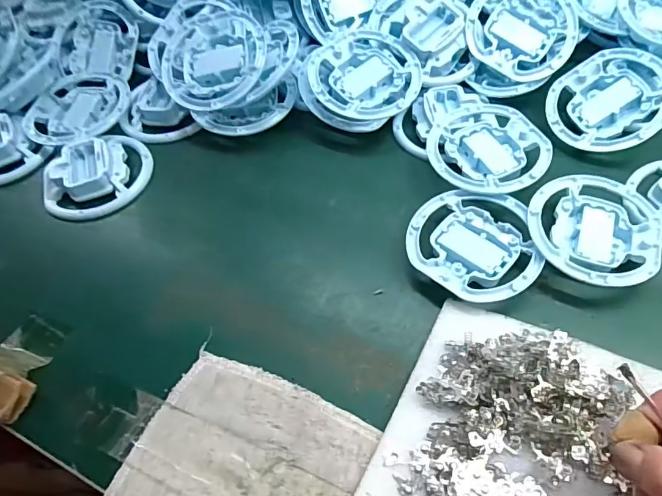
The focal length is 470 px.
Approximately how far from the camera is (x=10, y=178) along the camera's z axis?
0.518 metres

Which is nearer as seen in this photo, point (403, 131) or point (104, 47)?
point (403, 131)

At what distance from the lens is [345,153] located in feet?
1.572

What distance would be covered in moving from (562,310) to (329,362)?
0.181 meters

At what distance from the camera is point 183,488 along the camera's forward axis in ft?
0.981

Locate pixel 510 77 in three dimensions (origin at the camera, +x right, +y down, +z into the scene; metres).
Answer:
(0.180, -0.168, 0.465)

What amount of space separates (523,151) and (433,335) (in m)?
0.192

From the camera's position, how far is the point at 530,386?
27.8 centimetres

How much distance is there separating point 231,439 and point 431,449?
0.434 ft

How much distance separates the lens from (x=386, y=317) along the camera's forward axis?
0.358m

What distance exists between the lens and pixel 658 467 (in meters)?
0.184

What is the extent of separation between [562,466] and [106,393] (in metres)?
0.320

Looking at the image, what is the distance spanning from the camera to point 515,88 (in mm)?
460

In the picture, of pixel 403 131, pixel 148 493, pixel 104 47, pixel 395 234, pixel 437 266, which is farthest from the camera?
pixel 104 47

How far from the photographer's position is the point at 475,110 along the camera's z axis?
0.442m

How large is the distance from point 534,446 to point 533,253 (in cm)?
14.2

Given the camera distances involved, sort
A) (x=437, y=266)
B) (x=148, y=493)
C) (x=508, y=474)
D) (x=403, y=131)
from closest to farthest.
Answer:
(x=508, y=474)
(x=148, y=493)
(x=437, y=266)
(x=403, y=131)

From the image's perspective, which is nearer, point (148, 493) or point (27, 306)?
point (148, 493)

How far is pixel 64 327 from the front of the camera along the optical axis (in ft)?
1.333

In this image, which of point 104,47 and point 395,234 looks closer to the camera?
point 395,234

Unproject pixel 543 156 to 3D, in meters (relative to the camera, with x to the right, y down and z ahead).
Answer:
(0.185, -0.079, 0.394)

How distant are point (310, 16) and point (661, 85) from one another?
34.0 centimetres

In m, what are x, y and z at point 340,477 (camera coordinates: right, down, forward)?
(0.007, 0.145, 0.286)
